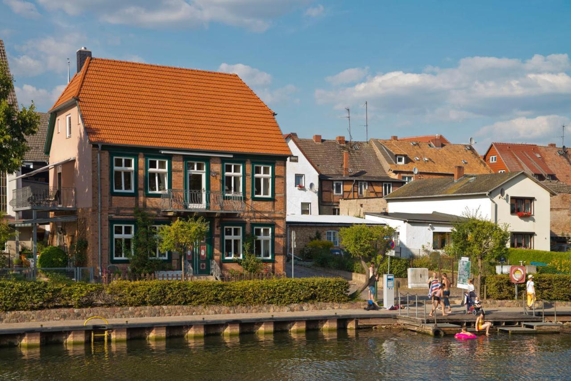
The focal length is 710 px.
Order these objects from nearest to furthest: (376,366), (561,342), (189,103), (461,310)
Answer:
(376,366)
(561,342)
(461,310)
(189,103)

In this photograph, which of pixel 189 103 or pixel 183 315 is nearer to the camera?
pixel 183 315

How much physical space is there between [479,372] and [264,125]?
21.6 m

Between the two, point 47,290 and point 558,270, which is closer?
point 47,290

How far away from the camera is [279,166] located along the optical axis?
126ft

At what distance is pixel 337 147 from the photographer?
72.1 m

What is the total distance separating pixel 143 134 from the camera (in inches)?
1400

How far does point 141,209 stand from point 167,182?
1.92 meters

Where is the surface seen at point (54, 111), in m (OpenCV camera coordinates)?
(-12.85, -4.40, 39.16)

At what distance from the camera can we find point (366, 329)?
29109 millimetres

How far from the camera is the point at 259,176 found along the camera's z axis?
3794cm

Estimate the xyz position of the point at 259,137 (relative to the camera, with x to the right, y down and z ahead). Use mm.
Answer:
(-1426, -2889, 38531)

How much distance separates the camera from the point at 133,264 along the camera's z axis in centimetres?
3350

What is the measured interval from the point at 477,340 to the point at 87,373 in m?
14.6

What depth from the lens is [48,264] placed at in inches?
1328

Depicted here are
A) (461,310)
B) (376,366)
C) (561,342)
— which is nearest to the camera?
(376,366)

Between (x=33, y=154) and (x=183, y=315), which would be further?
(x=33, y=154)

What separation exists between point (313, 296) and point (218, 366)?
9602 mm

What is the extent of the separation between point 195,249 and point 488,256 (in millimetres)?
14601

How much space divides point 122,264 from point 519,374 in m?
19.8

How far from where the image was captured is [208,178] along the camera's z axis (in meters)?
36.7

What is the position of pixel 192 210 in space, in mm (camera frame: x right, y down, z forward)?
(-4627, 983, 34906)

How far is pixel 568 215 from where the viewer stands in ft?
202
